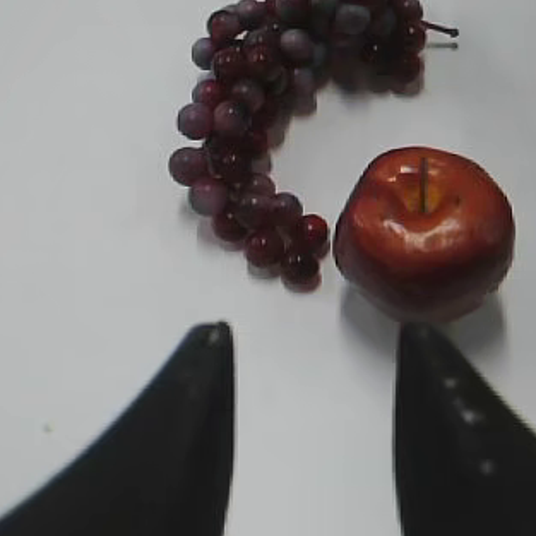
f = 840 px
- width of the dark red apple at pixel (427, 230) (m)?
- 0.068 metres.
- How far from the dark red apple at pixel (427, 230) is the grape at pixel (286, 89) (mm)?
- 164 millimetres.
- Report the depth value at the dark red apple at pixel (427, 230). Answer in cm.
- 32.4 centimetres.
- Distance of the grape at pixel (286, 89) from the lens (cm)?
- 46.4 centimetres.
